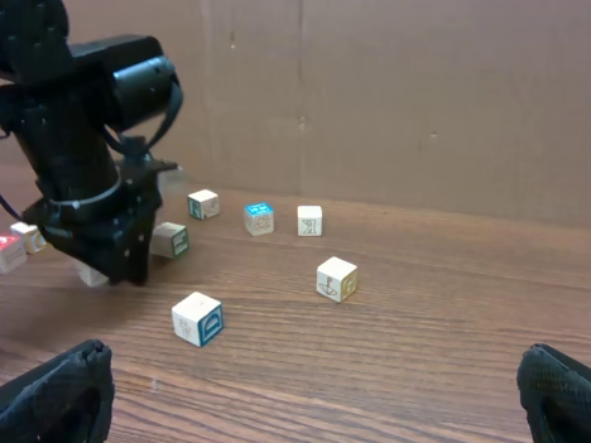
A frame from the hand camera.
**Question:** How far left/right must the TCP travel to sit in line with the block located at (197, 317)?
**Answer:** About 10.7 cm left.

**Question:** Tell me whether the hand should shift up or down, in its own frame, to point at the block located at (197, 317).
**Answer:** Shift down.

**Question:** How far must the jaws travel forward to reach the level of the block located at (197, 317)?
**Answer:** 20.1 cm forward.

